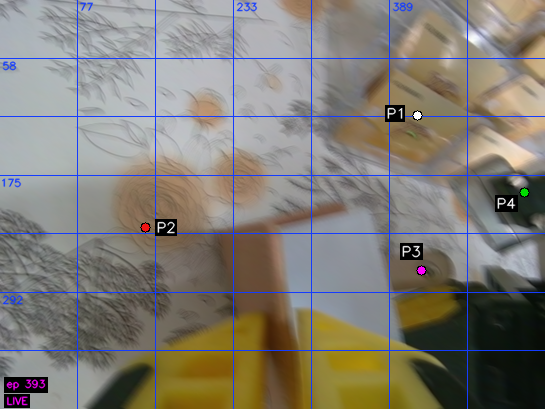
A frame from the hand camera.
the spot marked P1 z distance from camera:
8.1 inches.
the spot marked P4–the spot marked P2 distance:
6.3 inches.
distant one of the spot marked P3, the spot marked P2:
The spot marked P3.
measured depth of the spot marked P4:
5.4 inches.
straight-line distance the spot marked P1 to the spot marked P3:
3.7 inches.
